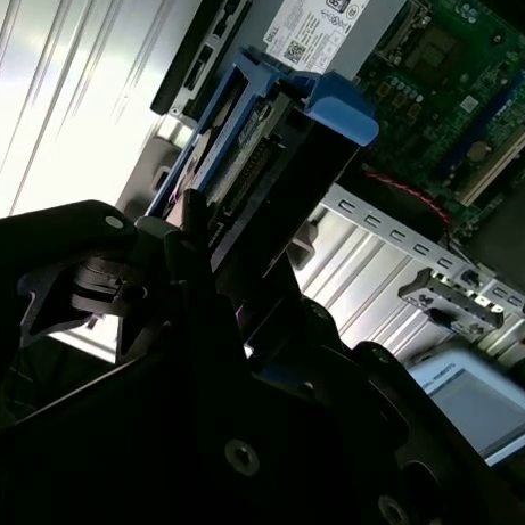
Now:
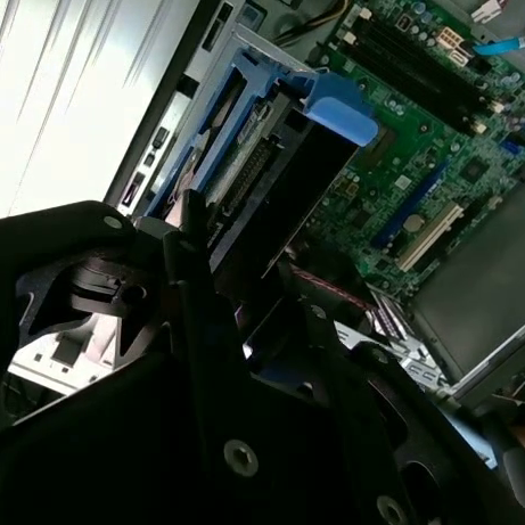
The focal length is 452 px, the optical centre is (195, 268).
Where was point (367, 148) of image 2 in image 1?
[432, 63]
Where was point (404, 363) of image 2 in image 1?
[487, 288]
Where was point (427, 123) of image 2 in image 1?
[501, 32]
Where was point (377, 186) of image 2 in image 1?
[440, 108]
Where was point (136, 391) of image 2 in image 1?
on the gripper
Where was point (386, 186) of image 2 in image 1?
[450, 108]
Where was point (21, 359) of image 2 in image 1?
hidden
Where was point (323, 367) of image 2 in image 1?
on the gripper
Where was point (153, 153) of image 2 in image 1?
[224, 20]
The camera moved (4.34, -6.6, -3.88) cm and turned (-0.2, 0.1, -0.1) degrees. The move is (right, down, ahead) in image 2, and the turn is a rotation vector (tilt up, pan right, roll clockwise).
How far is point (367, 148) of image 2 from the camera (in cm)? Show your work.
Match in image 1: (432, 63)
Lens distortion: small
Without the rotation = (432, 63) rotated by (0.2, -0.1, 0.1) degrees = (432, 62)
Parallax in y = 62 - 148 = -86 px
Pixels from centre = 62 - 268 = -206 px
Depth = (focal length · move down - pixels from centre · move ahead) / parallax = (452 · (-6.6) - (-206) · (-3.88)) / (-86) = (-2983.2 - 799.28) / (-86) = -3782.48 / (-86) = 44.0 cm
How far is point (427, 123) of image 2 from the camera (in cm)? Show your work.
Match in image 1: (501, 32)
Lens distortion: small
Without the rotation = (501, 32) rotated by (0.2, -0.1, 0.1) degrees = (501, 31)
Parallax in y = 31 - 123 = -92 px
Pixels from centre = 31 - 268 = -237 px
Depth = (focal length · move down - pixels from centre · move ahead) / parallax = (452 · (-6.6) - (-237) · (-3.88)) / (-92) = (-2983.2 - 919.56) / (-92) = -3902.76 / (-92) = 42.4 cm
